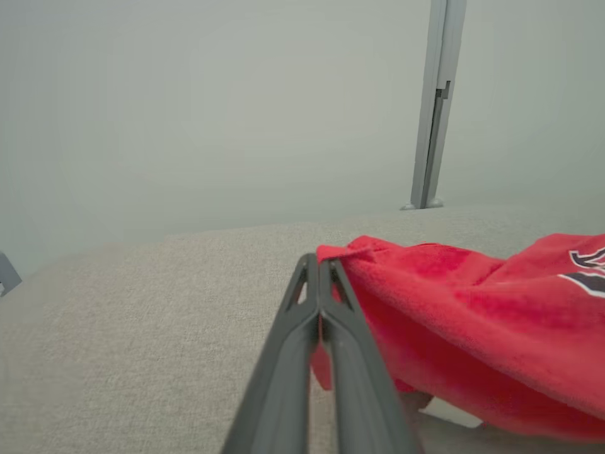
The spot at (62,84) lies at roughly 56.8 cm from the camera.
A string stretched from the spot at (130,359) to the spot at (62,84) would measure 56.7 cm.
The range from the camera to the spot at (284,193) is 69.6 cm.
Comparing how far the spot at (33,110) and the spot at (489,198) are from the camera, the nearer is the spot at (33,110).
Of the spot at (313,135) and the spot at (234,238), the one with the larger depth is the spot at (313,135).
